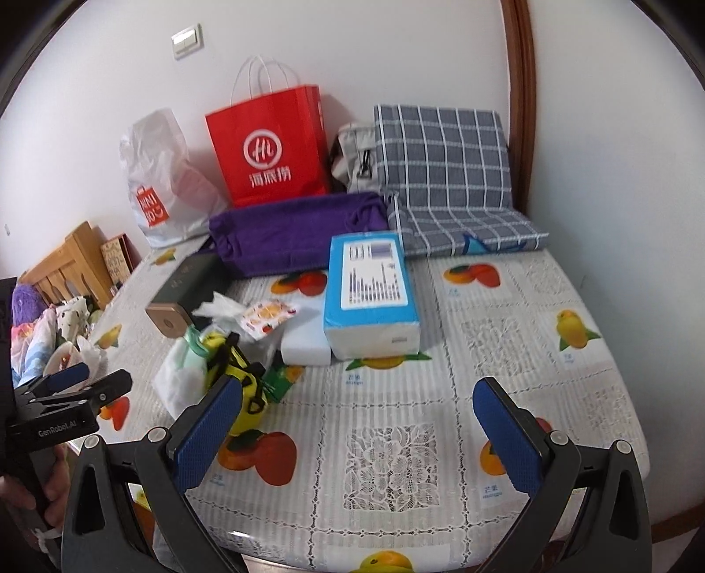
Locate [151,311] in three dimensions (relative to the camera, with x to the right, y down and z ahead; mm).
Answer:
(-283, 15, 292)

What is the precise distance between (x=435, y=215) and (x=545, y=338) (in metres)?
0.285

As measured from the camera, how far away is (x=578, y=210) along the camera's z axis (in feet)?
1.319

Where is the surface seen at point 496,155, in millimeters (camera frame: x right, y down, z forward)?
(271, -284, 430)

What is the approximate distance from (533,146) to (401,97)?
0.352 m

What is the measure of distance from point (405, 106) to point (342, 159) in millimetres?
180

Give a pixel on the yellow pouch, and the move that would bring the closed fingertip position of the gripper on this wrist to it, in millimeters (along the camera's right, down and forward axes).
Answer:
(250, 417), offset (-102, 72, 92)

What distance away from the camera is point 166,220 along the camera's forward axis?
0.478 m

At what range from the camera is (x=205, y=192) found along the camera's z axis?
51.3 cm

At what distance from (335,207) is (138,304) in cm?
44.7

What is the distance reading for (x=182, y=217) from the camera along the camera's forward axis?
1.612 ft

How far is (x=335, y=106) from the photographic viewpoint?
51.4cm

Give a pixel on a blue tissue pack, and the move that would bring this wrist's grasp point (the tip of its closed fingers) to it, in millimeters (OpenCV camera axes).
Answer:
[370, 290], offset (11, -46, 141)

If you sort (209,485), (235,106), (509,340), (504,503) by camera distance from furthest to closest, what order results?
(235,106) > (509,340) > (209,485) > (504,503)

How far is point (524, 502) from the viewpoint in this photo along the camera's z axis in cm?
14.7

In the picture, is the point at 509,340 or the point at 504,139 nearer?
the point at 509,340

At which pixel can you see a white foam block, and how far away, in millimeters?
(306,341), 264 millimeters

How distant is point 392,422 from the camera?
226mm

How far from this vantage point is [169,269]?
46.9cm
